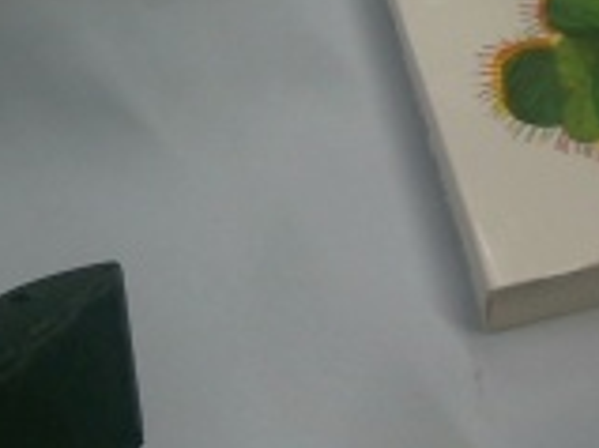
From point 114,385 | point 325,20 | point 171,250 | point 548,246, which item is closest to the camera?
point 114,385

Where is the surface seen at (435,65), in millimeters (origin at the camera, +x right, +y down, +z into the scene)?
(24, -28, 144)

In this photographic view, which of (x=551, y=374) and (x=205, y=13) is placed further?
(x=205, y=13)

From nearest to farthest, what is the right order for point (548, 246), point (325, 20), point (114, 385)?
point (114, 385), point (548, 246), point (325, 20)

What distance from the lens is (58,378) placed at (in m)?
0.077

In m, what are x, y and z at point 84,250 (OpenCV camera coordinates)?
(-0.036, 0.005, 0.154)

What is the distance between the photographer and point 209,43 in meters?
0.176

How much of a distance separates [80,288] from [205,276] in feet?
0.208

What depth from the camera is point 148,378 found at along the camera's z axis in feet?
0.456

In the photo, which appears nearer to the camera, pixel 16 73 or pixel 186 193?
pixel 186 193

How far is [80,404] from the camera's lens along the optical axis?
8.0cm

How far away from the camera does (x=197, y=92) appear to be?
169 mm

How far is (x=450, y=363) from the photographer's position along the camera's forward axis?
5.13 inches

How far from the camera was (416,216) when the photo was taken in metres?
0.146

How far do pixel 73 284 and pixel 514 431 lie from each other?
71 millimetres

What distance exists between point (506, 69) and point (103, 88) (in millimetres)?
81

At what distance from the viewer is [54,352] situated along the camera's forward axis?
0.251 ft

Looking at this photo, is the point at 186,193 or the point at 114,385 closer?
the point at 114,385

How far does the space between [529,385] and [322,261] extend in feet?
0.137

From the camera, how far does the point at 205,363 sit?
0.454ft

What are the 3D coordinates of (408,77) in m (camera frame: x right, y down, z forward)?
(0.022, -0.029, 0.163)

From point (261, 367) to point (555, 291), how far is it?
0.049 metres

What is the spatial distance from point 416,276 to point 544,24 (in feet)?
0.171
